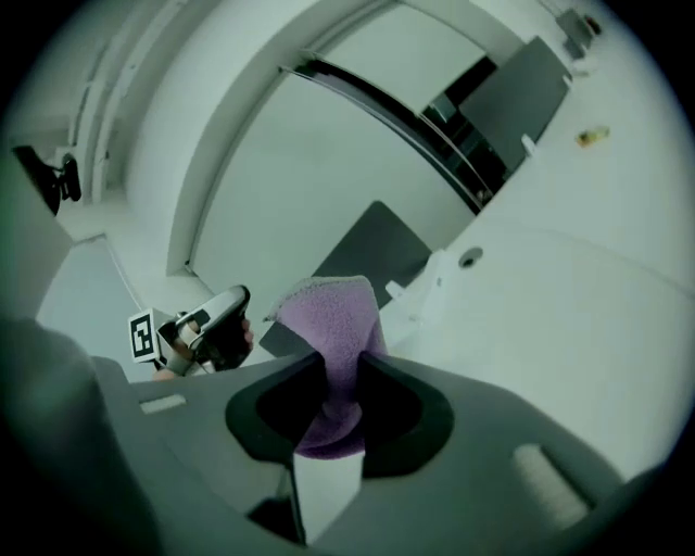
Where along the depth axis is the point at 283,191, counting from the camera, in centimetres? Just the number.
65.6
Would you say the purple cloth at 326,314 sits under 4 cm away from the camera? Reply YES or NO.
NO
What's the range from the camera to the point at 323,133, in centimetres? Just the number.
54.3
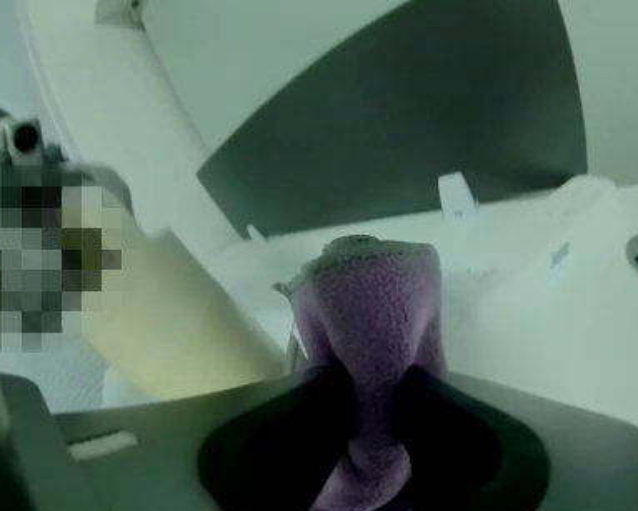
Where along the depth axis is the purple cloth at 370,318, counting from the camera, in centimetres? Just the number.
9.4
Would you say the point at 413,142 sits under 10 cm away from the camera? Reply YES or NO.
NO
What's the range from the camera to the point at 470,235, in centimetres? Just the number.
25.5
